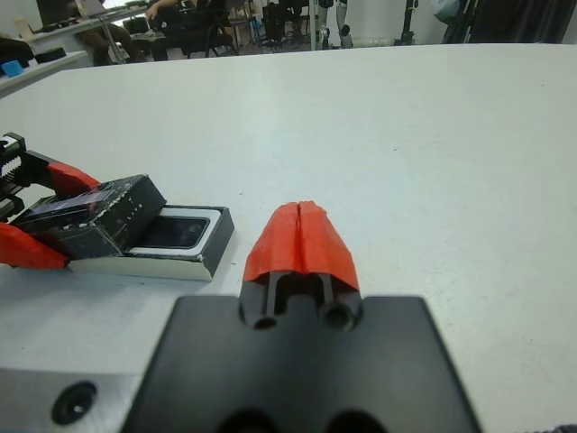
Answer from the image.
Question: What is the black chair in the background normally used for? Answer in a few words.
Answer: Sitting on

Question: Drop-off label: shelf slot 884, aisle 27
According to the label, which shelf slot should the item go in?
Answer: The item should go in shelf slot 884.

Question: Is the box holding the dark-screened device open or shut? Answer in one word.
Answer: Open

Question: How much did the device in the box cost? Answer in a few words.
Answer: Can't tell from the photo

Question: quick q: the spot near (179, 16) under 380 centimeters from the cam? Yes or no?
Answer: Yes.

